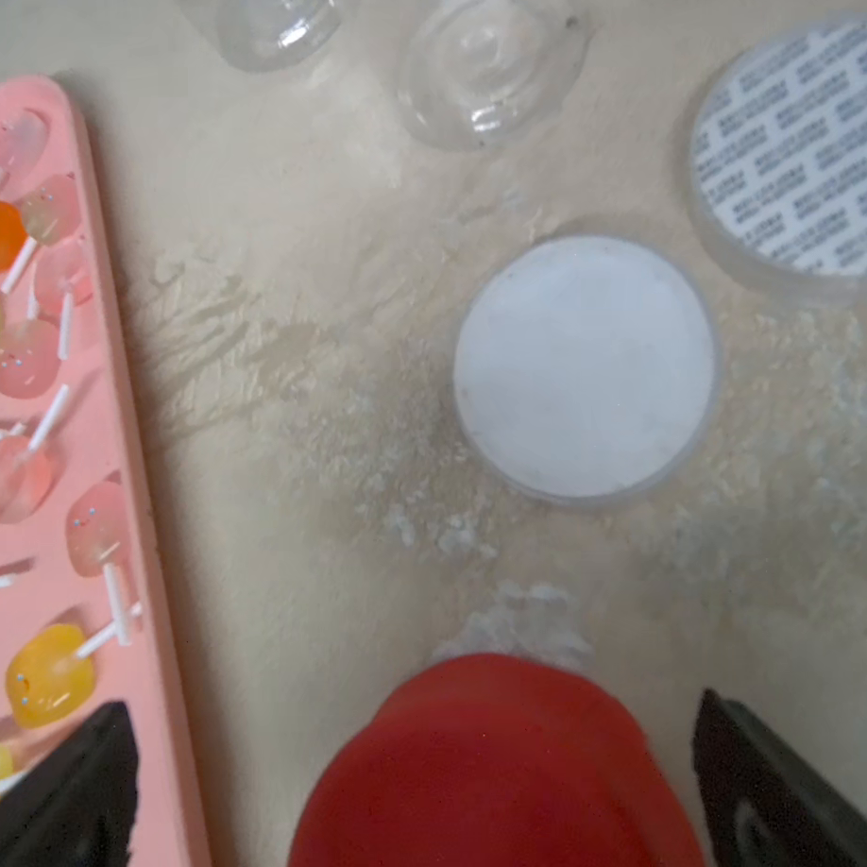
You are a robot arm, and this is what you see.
<question>Check whether the width of the white disc @ [584, 350] is under 2.5 cm.</question>
<answer>no</answer>
<question>Please determine how far apart the lid @ [855, 129] and the white disc @ [584, 350] are. Roughly is fine.</question>
<answer>7 cm</answer>
<question>Along the viewing direction, how far away is the white disc @ [584, 350]? Roughly is fine.</question>
<answer>13 cm</answer>
<question>How far is the lid @ [855, 129] from me, looking through this camera? Roughly is fine.</question>
<answer>13 cm</answer>
